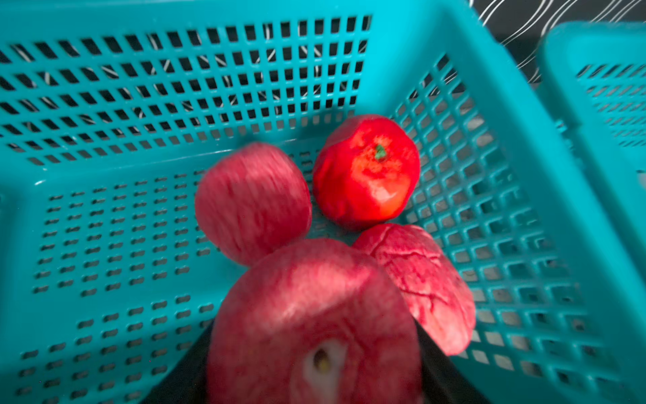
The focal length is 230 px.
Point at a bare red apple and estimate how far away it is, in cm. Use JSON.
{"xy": [297, 312], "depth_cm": 6.1}
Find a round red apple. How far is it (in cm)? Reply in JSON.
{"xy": [252, 197], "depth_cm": 11.7}
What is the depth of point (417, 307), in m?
0.104
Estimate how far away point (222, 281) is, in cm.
16.1
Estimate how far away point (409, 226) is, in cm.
13.1
